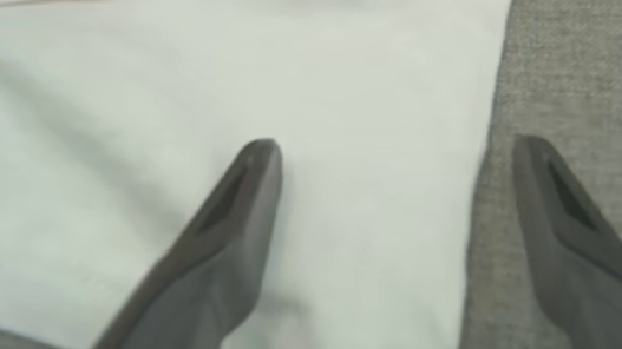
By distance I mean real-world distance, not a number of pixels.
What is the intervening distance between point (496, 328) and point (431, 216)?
2.1 centimetres

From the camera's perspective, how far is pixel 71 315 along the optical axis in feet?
0.372

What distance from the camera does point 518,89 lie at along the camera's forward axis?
10.8 centimetres

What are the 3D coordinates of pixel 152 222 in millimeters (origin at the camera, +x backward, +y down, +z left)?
(-113, 8, 29)

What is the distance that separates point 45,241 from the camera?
4.60 inches

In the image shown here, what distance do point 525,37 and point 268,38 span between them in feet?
0.175

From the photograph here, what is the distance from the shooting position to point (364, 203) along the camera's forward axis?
105mm

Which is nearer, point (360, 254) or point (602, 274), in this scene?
point (602, 274)

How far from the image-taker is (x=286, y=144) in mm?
113

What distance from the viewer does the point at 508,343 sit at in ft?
0.306

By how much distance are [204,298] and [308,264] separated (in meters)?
0.027

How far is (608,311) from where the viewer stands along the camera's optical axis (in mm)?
71

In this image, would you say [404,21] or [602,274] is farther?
[404,21]

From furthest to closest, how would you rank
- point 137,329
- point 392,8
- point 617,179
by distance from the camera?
point 392,8 → point 617,179 → point 137,329

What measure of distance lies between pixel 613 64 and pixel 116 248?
0.329ft

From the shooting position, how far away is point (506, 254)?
0.323 ft

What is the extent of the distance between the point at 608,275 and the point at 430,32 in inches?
2.38

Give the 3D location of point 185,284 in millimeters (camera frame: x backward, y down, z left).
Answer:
(-79, 14, 16)

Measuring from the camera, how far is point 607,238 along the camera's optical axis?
78mm

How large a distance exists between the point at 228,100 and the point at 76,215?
36 mm

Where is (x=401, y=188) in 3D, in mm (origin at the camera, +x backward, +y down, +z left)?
(-105, 2, -17)

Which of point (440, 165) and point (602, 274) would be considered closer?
point (602, 274)

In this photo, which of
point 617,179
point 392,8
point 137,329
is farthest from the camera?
point 392,8
